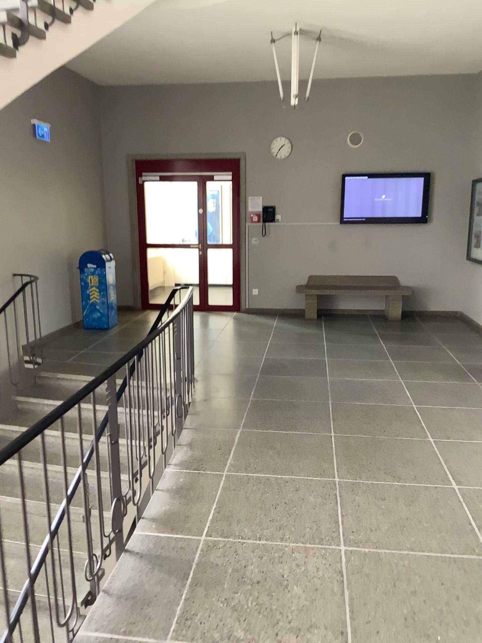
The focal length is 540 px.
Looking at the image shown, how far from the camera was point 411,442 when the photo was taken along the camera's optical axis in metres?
3.73

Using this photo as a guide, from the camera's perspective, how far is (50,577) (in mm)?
2295

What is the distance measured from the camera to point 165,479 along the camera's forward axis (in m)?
3.23

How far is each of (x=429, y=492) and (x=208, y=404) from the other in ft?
6.39

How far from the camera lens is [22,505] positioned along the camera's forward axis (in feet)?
8.84

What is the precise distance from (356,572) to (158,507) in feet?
3.67

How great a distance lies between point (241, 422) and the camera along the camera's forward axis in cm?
409

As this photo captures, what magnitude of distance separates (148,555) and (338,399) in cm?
243

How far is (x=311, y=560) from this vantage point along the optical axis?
2.49 metres

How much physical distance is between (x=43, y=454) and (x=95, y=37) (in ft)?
8.83

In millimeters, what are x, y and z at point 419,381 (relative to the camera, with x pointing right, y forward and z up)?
(1666, 4984, -626)

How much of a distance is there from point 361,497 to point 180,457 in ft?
3.89

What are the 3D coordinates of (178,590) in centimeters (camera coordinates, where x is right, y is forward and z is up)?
(-27, 231, -119)

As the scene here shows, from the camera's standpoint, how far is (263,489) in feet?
10.2

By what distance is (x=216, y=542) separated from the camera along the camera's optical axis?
2.63m

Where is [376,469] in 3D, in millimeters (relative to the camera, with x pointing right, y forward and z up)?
(852, 3344, -968)

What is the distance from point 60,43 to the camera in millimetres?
3289
